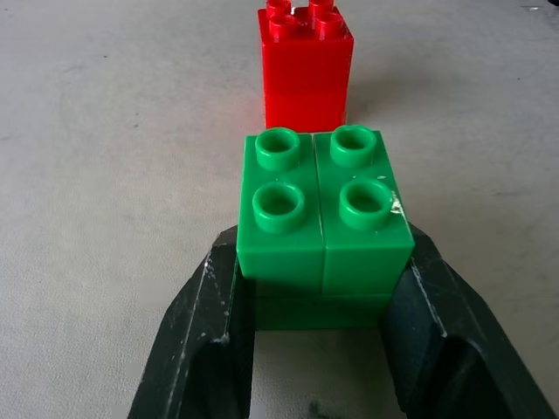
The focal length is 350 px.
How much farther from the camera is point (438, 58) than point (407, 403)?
Depth difference is 11.2 centimetres.
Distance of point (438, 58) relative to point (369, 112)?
I get 6.6 centimetres.
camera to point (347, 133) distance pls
Approximately 8.1 centimetres.
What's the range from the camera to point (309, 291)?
I'd estimate 7.5 centimetres.
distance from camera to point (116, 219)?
Looks like 11.4 centimetres.
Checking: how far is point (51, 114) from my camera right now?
Close to 15.7 centimetres.
